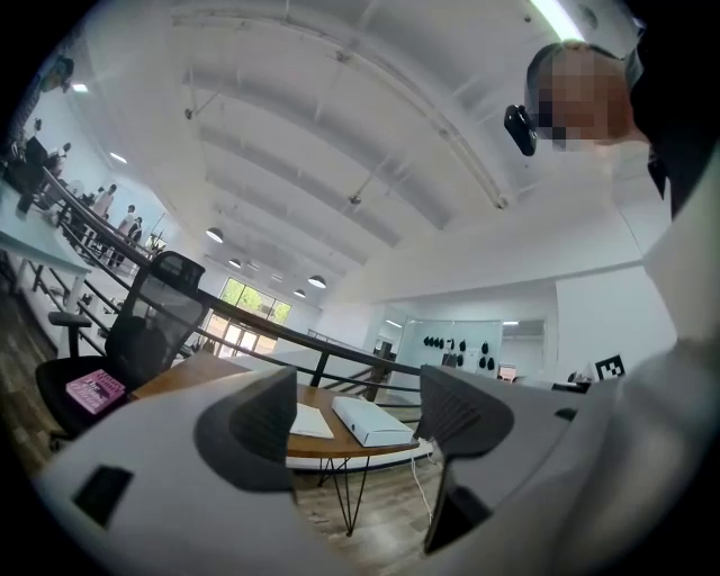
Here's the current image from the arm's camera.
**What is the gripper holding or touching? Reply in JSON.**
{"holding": null, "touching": null}

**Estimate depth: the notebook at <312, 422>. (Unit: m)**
0.52 m

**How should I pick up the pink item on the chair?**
Grip it gently by its opposite edges and lift it straight up, taking care in case the chair swivels or rolls.

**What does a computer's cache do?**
A cache keeps frequently used data close at hand so the computer can get to it faster.

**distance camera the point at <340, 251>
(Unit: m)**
5.20 m

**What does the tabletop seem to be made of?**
The tabletop seems to be made of brown wood.

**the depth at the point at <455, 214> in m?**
2.84 m

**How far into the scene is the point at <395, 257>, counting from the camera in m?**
4.24 m

